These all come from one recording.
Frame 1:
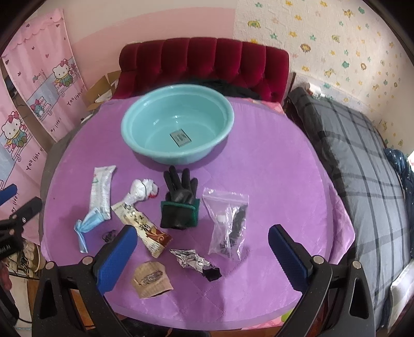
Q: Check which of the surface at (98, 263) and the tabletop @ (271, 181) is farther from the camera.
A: the tabletop @ (271, 181)
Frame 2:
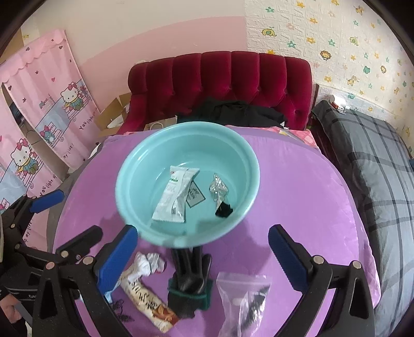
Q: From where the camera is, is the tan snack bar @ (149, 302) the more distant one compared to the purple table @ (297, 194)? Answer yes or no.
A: no
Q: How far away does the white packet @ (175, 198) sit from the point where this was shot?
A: approx. 32.0 centimeters
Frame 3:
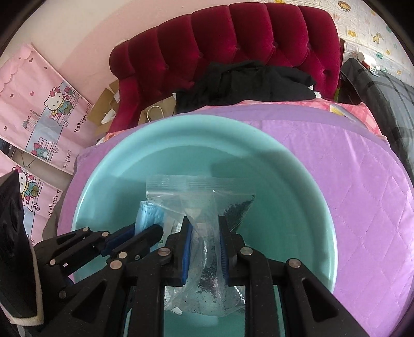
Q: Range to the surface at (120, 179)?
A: approx. 18.1 centimeters
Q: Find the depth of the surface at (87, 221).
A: approx. 16.1 centimeters
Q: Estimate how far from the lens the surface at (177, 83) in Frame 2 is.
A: approx. 87.6 centimeters
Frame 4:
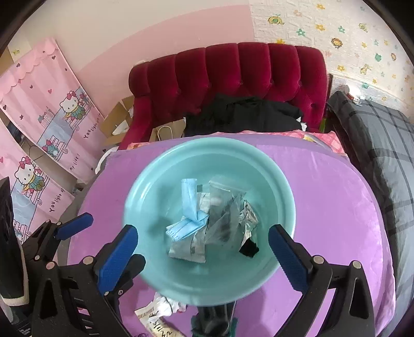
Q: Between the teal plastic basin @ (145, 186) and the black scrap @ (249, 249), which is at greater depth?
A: the teal plastic basin
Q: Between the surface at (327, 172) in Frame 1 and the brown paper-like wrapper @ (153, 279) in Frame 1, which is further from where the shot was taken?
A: the surface at (327, 172) in Frame 1
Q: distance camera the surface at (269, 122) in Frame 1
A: approx. 46.0 centimeters
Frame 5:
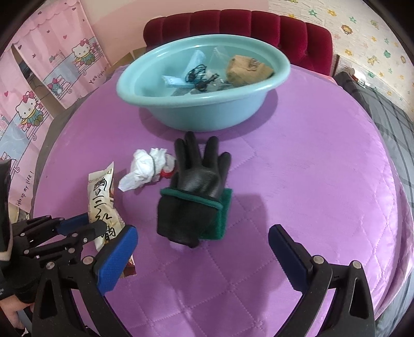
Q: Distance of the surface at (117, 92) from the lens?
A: approx. 17.3 centimeters
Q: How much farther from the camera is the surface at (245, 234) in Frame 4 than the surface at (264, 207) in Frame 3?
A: 11.3 centimeters
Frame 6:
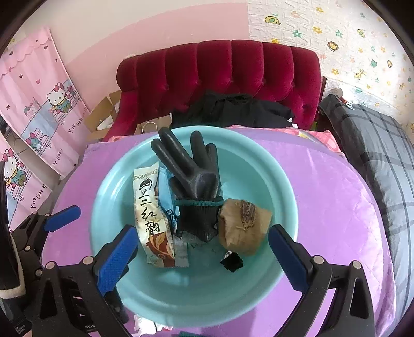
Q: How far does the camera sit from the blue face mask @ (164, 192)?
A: approx. 21.4 centimeters
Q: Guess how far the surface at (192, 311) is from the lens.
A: approx. 12.2 centimeters
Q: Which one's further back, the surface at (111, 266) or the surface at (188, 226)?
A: the surface at (188, 226)
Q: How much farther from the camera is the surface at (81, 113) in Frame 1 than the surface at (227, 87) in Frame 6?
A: 33.0 centimeters
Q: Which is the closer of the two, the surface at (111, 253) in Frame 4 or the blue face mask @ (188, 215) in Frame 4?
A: the surface at (111, 253) in Frame 4
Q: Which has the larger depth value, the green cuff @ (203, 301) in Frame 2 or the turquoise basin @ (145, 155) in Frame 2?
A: the turquoise basin
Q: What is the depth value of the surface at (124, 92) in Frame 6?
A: approx. 82.3 centimeters
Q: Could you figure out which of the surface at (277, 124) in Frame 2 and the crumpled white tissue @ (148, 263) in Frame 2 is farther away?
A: the surface at (277, 124) in Frame 2
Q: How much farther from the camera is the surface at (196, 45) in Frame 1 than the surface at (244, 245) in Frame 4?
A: 54.2 centimeters
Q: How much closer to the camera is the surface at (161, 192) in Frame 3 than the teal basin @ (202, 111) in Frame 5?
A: 3.8 centimeters
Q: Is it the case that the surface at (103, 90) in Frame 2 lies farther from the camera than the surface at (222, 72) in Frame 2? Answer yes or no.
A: yes
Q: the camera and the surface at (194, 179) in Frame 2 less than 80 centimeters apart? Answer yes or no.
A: yes
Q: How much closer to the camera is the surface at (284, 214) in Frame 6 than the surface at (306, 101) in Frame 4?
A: 55.2 centimeters
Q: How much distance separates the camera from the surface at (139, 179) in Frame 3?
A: approx. 19.1 centimeters
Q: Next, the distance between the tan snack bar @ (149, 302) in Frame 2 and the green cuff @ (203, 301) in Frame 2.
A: approx. 10.5 centimeters
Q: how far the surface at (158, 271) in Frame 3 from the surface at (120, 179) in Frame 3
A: approx. 15.1 centimeters
